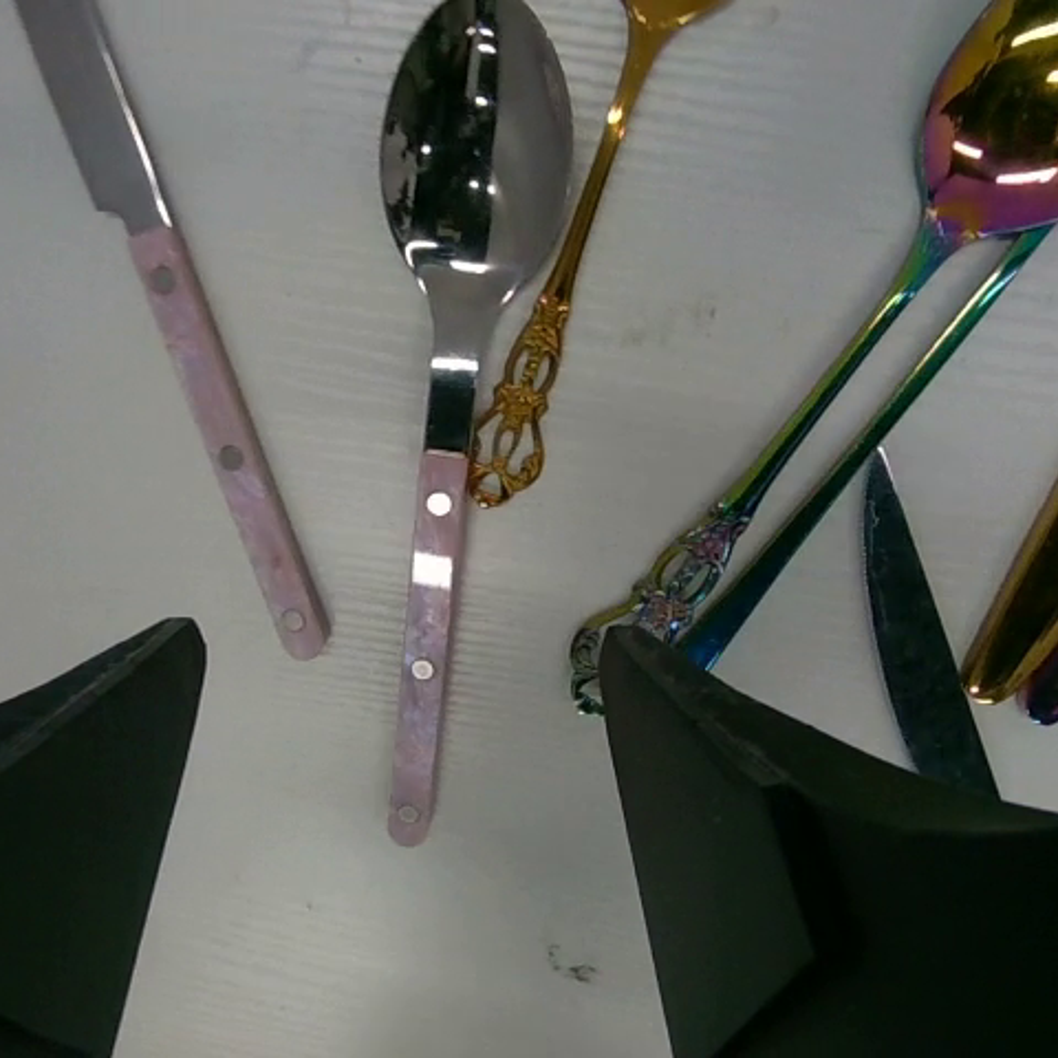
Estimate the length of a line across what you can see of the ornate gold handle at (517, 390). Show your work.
Actual span ~ 4.7 cm
Edges: (498, 504), (531, 313)
Span in the image = sqrt((531 - 498)**2 + (504 - 313)**2) = 194 px
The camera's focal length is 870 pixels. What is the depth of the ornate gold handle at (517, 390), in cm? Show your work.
Depth = focal length * actual span / span in the image = 870 * 4.7 / 194 = 21.1 cm
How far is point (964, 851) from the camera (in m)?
0.048
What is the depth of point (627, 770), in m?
0.131
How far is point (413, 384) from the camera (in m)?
0.212
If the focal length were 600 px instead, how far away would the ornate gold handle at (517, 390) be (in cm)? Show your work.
Depth = focal length * actual span / span in the image = 600 * 4.7 / 194 = 14.5 cm
